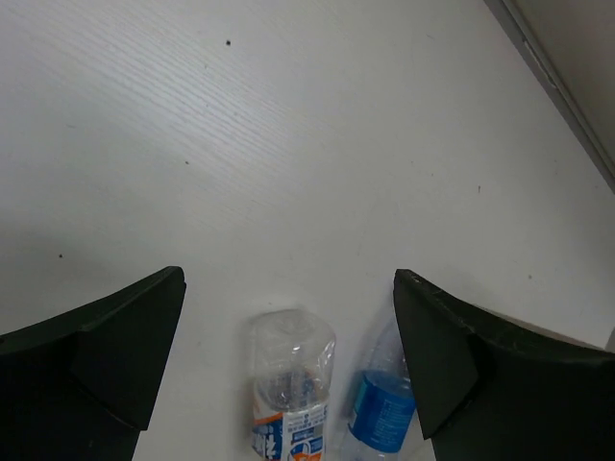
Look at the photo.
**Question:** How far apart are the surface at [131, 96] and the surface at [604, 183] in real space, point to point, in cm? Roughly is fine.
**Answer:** approx 74 cm

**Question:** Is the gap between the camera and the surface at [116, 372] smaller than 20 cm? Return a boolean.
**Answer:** True

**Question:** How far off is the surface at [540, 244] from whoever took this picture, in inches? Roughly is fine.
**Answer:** It's about 23 in away.

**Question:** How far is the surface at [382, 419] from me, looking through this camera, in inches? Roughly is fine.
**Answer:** About 16 in from the camera.

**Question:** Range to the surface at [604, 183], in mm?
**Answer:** 637 mm from the camera.

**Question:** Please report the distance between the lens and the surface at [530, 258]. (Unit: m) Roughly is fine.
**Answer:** Approximately 0.57 m.

